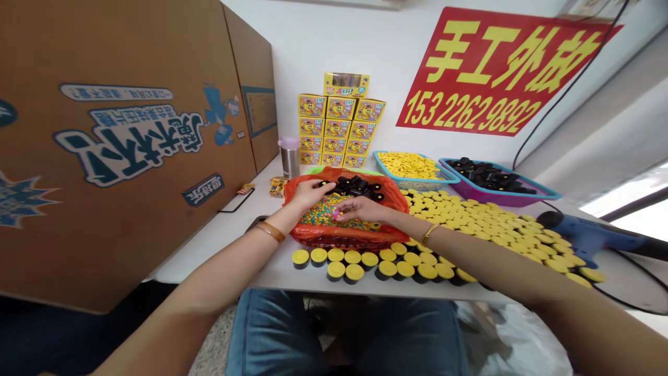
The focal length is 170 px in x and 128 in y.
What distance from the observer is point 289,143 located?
55.8cm

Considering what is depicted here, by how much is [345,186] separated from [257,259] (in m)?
0.377

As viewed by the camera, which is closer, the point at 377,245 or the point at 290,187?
the point at 377,245

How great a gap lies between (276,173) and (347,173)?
303mm

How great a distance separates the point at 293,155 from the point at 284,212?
0.367m

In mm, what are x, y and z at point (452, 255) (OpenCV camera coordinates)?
(187, 135, 252)

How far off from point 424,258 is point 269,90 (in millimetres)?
927

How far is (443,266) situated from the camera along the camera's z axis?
1.036 ft

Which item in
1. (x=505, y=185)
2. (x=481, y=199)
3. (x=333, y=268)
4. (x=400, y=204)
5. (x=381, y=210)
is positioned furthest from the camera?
(x=505, y=185)

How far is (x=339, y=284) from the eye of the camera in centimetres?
31.3

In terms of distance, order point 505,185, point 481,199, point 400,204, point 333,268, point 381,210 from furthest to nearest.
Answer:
point 505,185 > point 481,199 > point 400,204 > point 381,210 > point 333,268

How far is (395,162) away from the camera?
69.5cm

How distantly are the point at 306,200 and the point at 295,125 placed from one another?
0.704 m

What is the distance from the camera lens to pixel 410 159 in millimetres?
722

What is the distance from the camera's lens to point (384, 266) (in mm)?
307

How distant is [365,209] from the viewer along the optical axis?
347mm

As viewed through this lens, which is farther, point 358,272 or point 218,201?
point 218,201

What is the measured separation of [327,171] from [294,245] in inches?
13.28

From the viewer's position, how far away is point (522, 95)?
0.686 meters

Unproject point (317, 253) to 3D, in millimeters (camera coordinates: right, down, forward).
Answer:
(-23, 165, 319)

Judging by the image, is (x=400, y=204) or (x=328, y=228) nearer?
(x=328, y=228)

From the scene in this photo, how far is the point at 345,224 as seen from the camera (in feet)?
1.418

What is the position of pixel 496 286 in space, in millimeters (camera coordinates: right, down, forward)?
(218, 169, 215)
